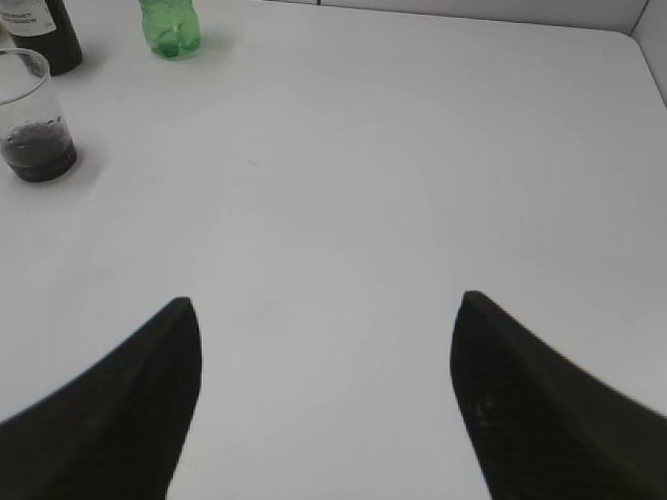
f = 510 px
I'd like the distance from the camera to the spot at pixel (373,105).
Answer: ~51.7 cm
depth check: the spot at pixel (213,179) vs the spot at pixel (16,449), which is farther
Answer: the spot at pixel (213,179)
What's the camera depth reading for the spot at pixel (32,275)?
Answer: ~38.4 cm
